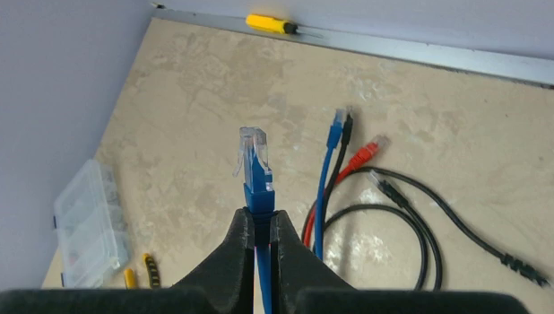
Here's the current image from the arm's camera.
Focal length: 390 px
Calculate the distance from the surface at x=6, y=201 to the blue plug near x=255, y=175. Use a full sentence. The real-world distance between the surface at x=6, y=201 and the blue plug near x=255, y=175 is approximately 76.3 cm.
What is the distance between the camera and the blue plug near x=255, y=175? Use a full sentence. In this image, the depth of the blue plug near x=255, y=175 is roughly 13.4 cm.
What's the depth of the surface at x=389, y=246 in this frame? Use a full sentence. The picture puts the surface at x=389, y=246 at a depth of 36.6 cm.
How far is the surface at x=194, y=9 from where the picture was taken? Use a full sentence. Looking through the camera, the surface at x=194, y=9 is about 68.7 cm away.
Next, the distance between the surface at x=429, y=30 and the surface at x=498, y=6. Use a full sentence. Measured in 3D, the distance from the surface at x=429, y=30 to the surface at x=498, y=6 is 8.6 cm.
